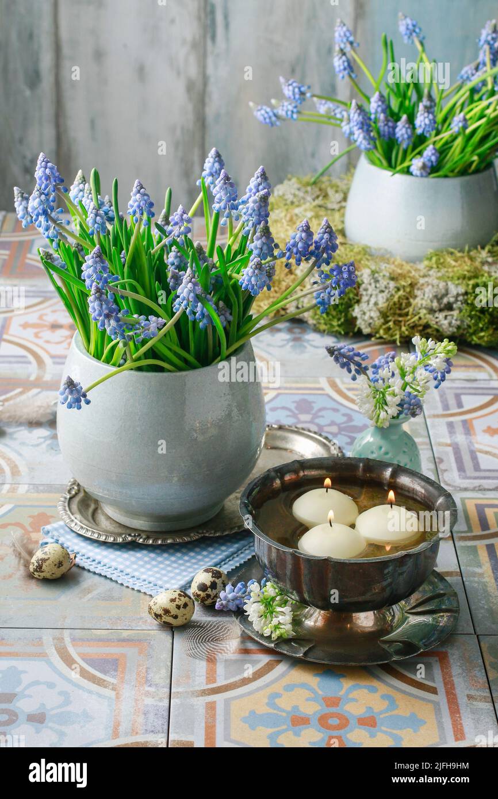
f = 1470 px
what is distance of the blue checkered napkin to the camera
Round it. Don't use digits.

One hundred thirteen centimetres.

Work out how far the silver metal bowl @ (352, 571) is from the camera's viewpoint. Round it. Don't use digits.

One hundred centimetres.

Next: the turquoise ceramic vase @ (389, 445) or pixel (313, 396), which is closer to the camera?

The turquoise ceramic vase @ (389, 445).

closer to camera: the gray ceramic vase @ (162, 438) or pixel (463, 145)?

The gray ceramic vase @ (162, 438).

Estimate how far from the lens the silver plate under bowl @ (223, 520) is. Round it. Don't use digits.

One hundred eighteen centimetres.

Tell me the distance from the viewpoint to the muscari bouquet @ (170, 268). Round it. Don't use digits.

One hundred seven centimetres.

